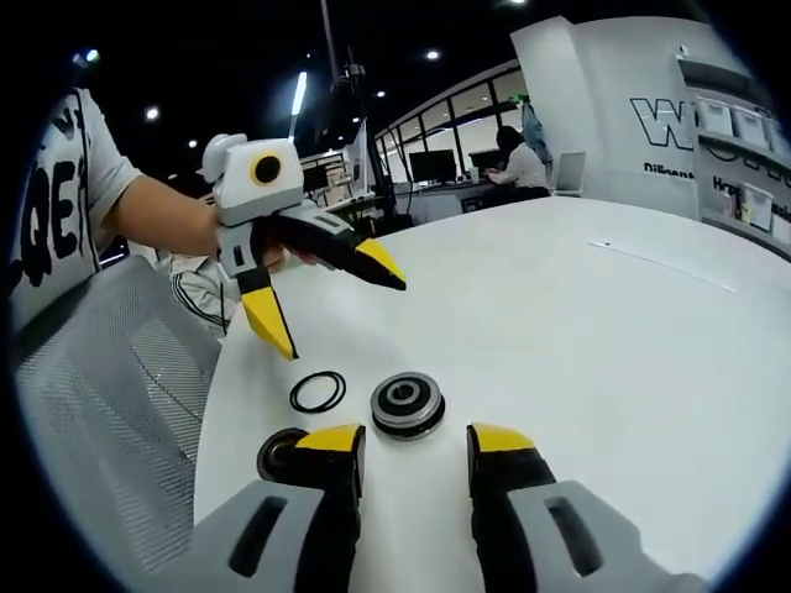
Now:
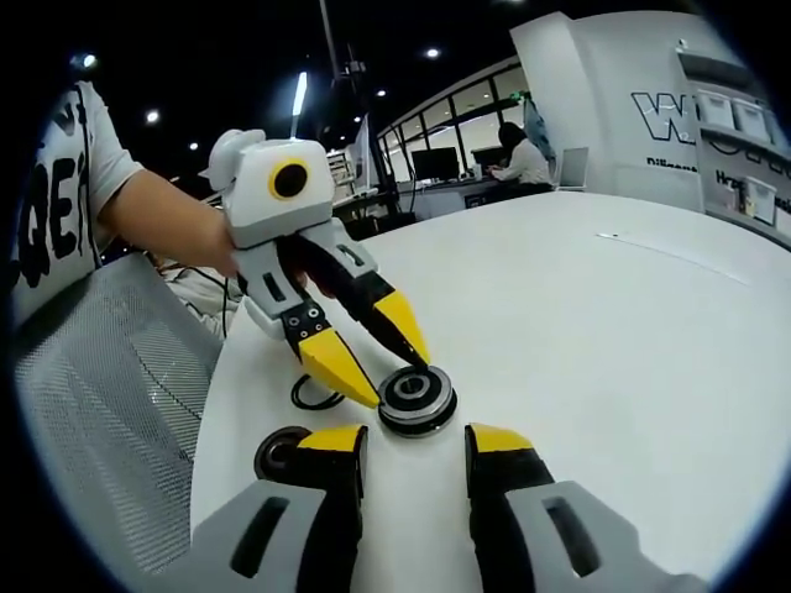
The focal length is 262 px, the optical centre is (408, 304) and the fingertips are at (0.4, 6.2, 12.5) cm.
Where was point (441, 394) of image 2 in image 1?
[430, 400]
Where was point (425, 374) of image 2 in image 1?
[416, 382]
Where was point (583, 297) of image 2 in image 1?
[573, 307]
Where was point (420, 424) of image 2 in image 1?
[411, 428]
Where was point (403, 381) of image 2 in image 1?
[395, 387]
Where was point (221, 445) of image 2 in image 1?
[222, 446]
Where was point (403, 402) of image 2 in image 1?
[395, 407]
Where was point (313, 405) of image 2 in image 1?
[311, 408]
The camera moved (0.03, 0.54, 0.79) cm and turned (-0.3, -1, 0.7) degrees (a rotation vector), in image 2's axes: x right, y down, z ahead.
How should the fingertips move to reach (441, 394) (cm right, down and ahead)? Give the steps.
Match in image 1: (430, 400)
Lens distortion: small
Without the rotation = (430, 400) rotated by (0.3, 1, -0.7) degrees = (436, 398)
Disparity in x = 436 − 441 = -5 px, too small to triangulate
Estimated depth ≈ 13.1 cm
Right of the camera ≈ 1.7 cm
Down from the camera ≈ 4.8 cm
From the fingertips = (right, down, depth) − fingertips = (1.7, 4.8, 13.1) − (0.4, 6.2, 12.5) = (1.3, -1.4, 0.6) cm
Is that point where the fingertips would close? maybe
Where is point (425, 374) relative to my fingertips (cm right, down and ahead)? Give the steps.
Match in image 1: (416, 382)
Lens distortion: small
Without the rotation = (416, 382) rotated by (0.3, 1, -0.7) degrees = (422, 380)
Disparity in y = 380 − 374 = 6 px, too small to triangulate
Estimated depth ≈ 14.4 cm
Right of the camera ≈ 1.0 cm
Down from the camera ≈ 4.0 cm
From the fingertips = (right, down, depth) − fingertips = (1.0, 4.0, 14.4) − (0.4, 6.2, 12.5) = (0.6, -2.2, 1.9) cm
Is that point where the fingertips would close? no
